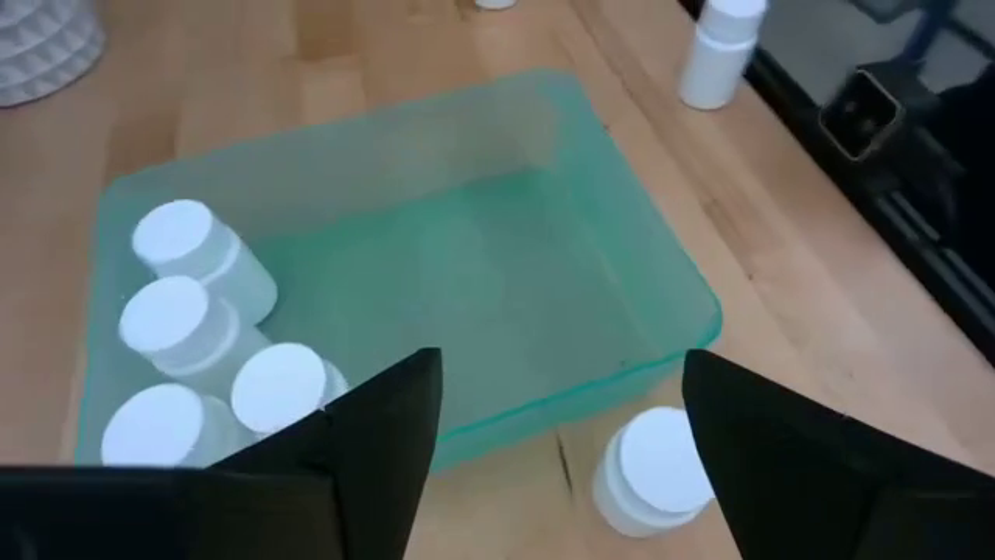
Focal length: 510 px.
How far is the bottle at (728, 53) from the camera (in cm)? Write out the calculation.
Actual size ≈ 3.8 cm
Edge pixels: (694, 44), (750, 60)
Size in pixels = √((750 − 694)² + (60 − 44)²) = 58 px
Distance from the camera = focal length × actual size ÷ size in pixels = 510 × 3.8 ÷ 58 = 33.4 cm
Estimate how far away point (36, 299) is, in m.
0.295
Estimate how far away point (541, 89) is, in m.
0.289
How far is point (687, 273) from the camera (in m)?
0.216
